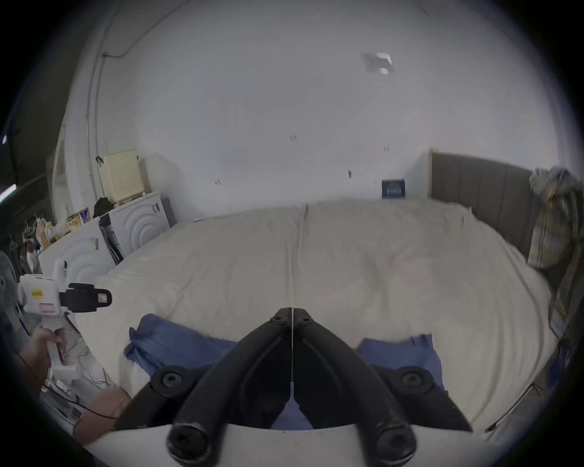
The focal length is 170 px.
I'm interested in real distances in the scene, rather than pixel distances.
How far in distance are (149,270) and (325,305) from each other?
74.8 centimetres

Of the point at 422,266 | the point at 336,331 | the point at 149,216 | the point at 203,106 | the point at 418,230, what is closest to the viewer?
the point at 336,331

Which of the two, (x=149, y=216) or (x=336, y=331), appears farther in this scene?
(x=149, y=216)

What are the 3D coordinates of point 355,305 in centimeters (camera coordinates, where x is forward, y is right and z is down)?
(34.4, 13.9, 15.7)

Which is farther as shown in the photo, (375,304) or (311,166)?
(311,166)

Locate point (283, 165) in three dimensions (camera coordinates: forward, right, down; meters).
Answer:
(1.118, -0.054, -0.465)

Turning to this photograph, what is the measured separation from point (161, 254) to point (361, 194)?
4.158 feet

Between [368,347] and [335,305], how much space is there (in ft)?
0.435

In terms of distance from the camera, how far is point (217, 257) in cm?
63.4

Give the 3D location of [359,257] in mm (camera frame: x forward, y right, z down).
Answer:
(490, 203, 72)

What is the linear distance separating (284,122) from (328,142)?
32.0cm

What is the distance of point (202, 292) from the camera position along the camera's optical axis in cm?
45.0

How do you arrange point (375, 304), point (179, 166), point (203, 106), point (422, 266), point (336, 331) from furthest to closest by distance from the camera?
1. point (179, 166)
2. point (203, 106)
3. point (422, 266)
4. point (375, 304)
5. point (336, 331)

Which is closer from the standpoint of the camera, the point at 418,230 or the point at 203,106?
the point at 418,230

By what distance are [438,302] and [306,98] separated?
1.227 metres

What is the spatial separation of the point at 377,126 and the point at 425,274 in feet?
3.229

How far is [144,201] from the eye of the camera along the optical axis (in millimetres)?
1074

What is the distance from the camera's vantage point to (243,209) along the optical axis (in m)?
1.301

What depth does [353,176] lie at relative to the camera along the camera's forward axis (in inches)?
42.00

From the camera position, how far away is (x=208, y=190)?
4.238 ft

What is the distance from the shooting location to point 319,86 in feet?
2.767

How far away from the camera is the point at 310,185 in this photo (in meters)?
1.143

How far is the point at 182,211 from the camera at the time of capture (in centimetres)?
142.8
